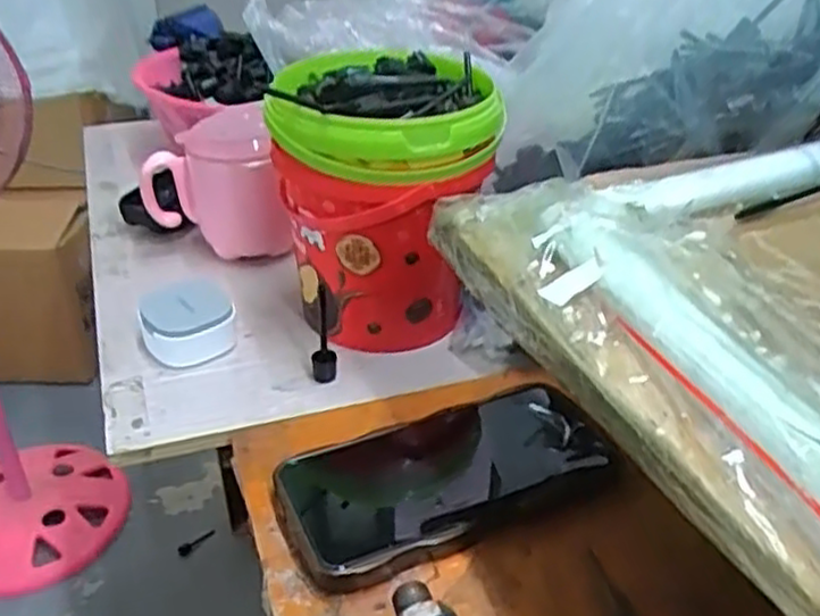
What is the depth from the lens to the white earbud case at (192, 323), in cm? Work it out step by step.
Edge pixels: (137, 316), (235, 316)
Real size across the view: about 6.0 cm
Apparent size = 235 - 137 = 98 px
Focal length: about 810 px
Distance from the camera = focal length * real size / apparent size = 810 * 6.0 / 98 = 49.6 cm
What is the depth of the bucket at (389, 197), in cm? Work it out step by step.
Edge pixels: (383, 51), (383, 353)
Real size across the view: about 18.3 cm
Apparent size = 353 - 51 = 302 px
Distance from the camera = focal length * real size / apparent size = 810 * 18.3 / 302 = 49.1 cm
